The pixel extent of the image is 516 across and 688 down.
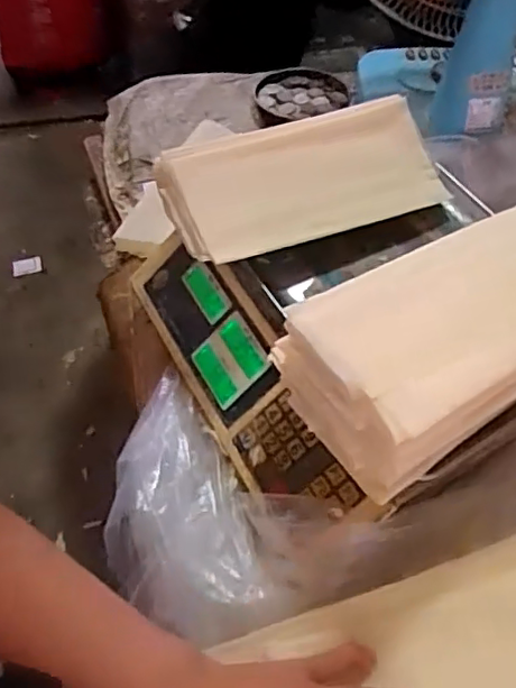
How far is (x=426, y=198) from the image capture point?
577 millimetres

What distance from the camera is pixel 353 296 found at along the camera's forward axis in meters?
0.438

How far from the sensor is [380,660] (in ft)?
1.470

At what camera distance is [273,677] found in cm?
39.7

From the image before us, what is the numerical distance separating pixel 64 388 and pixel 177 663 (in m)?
0.905

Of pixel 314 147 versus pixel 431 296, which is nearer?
pixel 431 296

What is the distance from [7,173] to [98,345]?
552 mm

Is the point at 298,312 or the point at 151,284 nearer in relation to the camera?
the point at 298,312

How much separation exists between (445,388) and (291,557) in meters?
0.186

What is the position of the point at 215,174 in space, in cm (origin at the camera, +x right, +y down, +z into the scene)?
(-3.7, -14.9, 55.2)

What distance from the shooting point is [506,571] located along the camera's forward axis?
0.470 m

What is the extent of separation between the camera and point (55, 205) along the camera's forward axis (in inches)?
58.77

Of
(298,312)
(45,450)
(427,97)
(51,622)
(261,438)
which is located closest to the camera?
(51,622)

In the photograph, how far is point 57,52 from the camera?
4.988 ft

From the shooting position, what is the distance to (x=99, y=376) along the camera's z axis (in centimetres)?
117.6

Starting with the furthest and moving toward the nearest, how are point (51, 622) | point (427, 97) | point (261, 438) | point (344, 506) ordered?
point (427, 97), point (261, 438), point (344, 506), point (51, 622)

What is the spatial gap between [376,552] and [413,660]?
68 millimetres

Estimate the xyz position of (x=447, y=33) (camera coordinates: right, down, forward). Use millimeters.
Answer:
(237, -388, 760)

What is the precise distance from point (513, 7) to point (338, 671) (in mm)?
654

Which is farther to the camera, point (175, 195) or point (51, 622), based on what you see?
point (175, 195)

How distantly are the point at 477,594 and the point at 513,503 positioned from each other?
99 mm

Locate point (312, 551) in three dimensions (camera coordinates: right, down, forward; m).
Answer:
(0.040, 0.151, 0.493)

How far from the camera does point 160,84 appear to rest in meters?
0.907
